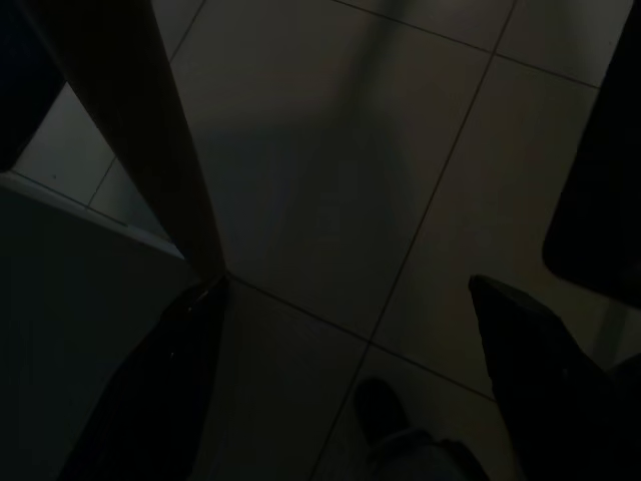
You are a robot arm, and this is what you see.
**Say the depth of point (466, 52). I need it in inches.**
30.8 in

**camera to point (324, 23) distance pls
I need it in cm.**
82.7 cm

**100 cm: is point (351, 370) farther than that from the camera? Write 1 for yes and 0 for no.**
0

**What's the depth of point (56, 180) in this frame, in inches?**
31.1 in

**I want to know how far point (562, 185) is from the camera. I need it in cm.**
71.0 cm

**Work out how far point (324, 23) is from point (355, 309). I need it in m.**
0.574 m

